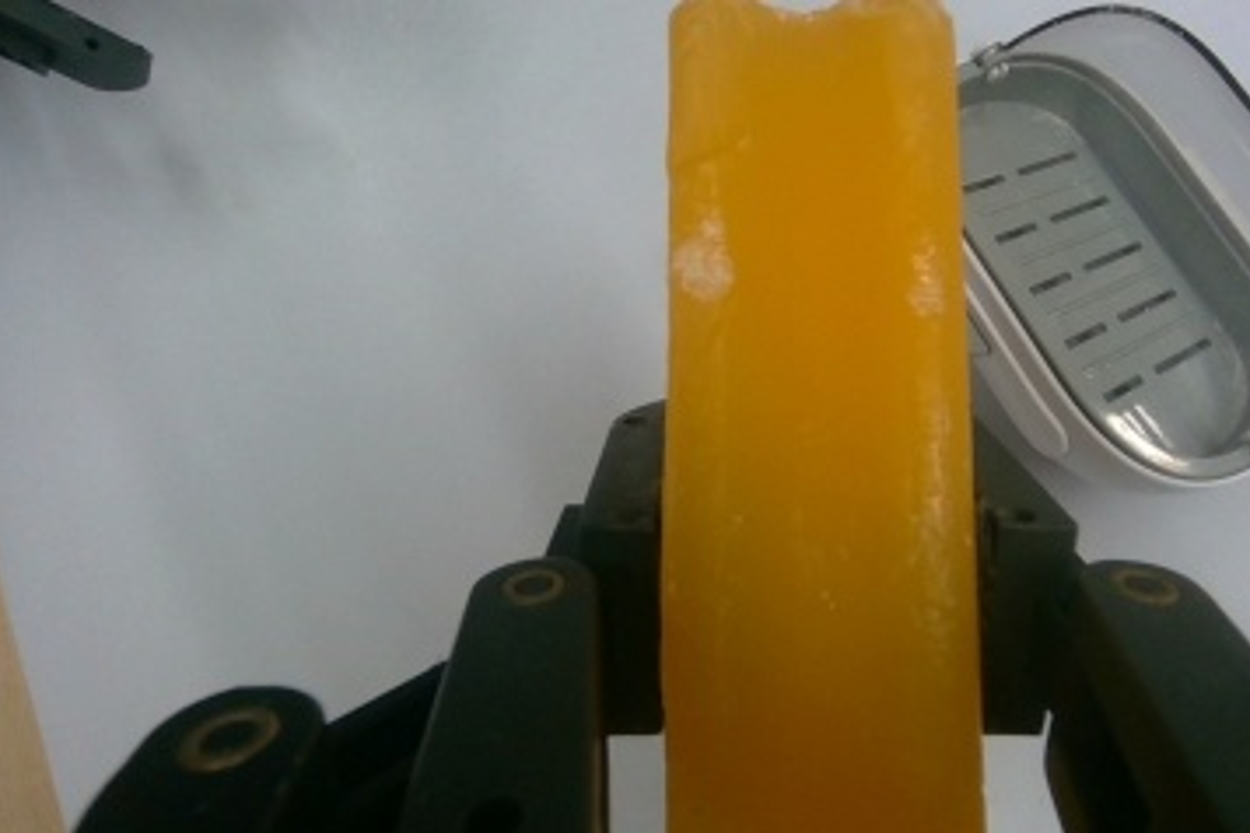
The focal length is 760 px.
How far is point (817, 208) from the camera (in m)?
0.075
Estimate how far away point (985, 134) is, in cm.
21.3
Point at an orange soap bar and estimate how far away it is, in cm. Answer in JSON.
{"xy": [817, 554], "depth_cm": 7.2}
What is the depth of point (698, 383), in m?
0.075
